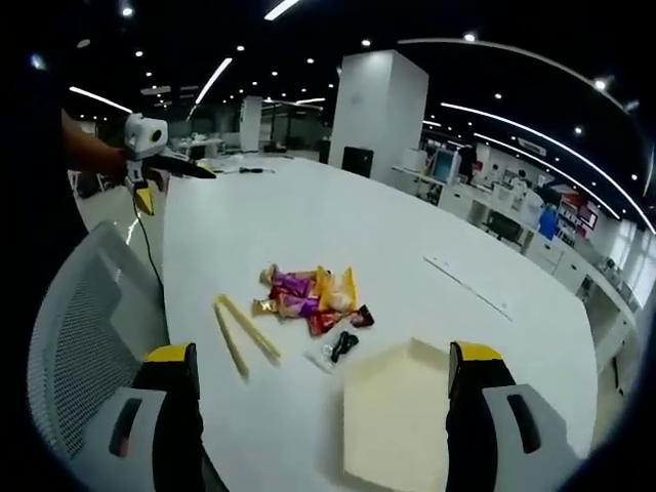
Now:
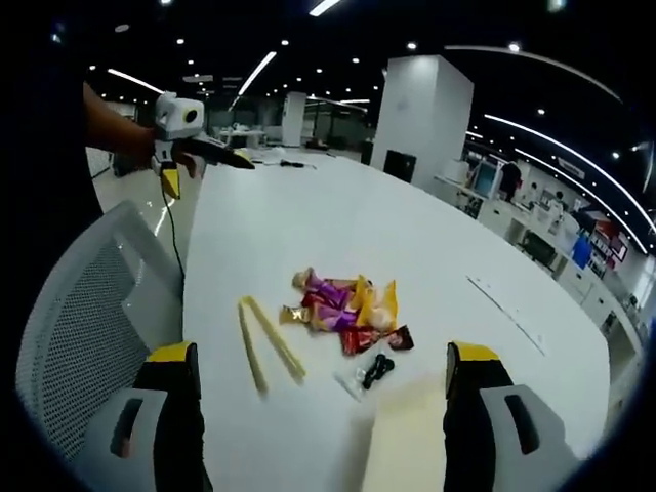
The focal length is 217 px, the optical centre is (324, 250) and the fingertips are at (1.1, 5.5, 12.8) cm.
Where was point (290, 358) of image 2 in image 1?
[265, 344]
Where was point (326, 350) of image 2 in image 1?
[295, 333]
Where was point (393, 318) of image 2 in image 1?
[351, 299]
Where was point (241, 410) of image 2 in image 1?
[229, 394]
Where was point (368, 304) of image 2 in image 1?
[327, 290]
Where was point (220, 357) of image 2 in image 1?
[204, 351]
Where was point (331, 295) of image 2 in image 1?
[295, 286]
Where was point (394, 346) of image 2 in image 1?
[355, 324]
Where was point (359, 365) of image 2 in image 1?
[325, 342]
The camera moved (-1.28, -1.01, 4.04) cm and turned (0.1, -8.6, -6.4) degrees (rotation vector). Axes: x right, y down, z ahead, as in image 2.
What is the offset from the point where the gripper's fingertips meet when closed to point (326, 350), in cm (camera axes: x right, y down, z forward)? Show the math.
Same point in image 1: (295, 333)
Lens distortion: too large to triangulate
Depth ≈ 25.1 cm
Right of the camera ≈ 0.3 cm
Down from the camera ≈ 12.5 cm
From the fingertips = (right, down, depth) - fingertips = (0.3, 12.5, 25.1) - (1.1, 5.5, 12.8) = (-0.8, 7.0, 12.3) cm
Between the fingers? no
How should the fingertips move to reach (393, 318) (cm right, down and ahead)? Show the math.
Same point in image 1: (351, 299)
Lens distortion: too large to triangulate
Depth ≈ 29.1 cm
Right of the camera ≈ 9.9 cm
Down from the camera ≈ 9.8 cm
From the fingertips = (right, down, depth) - fingertips = (9.9, 9.8, 29.1) - (1.1, 5.5, 12.8) = (8.8, 4.3, 16.3) cm
Between the fingers? no
